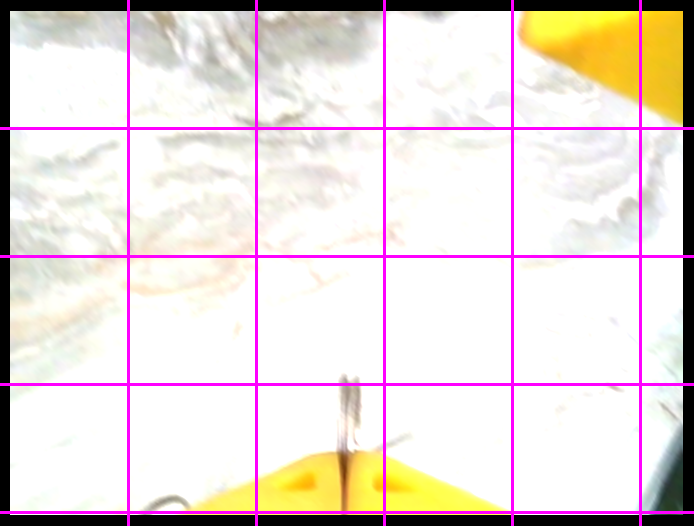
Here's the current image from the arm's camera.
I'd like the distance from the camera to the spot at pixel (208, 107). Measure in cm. It's roughly 29.5 cm from the lens.
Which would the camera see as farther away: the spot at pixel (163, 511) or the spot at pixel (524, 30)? I'd go with the spot at pixel (163, 511).
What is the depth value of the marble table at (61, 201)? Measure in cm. About 24.6 cm from the camera.
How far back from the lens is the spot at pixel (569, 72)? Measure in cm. Looks like 44.2 cm.
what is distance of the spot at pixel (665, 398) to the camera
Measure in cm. Estimated at 35.7 cm.
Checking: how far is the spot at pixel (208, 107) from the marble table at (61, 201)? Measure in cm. The distance is about 8.6 cm.
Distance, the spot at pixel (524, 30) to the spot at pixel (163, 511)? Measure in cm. Estimated: 19.7 cm.
